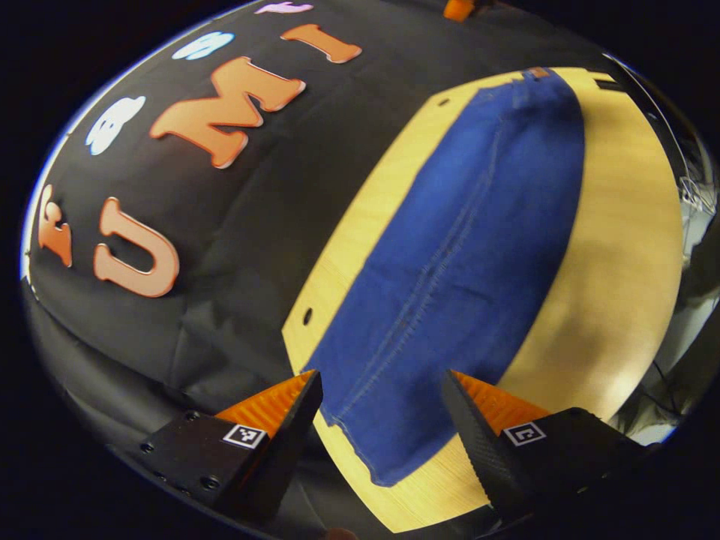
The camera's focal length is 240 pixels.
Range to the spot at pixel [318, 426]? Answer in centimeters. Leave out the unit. 40.9
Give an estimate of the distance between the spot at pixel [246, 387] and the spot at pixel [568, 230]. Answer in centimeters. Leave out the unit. 89.2
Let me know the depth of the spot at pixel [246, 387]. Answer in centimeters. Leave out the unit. 63.2
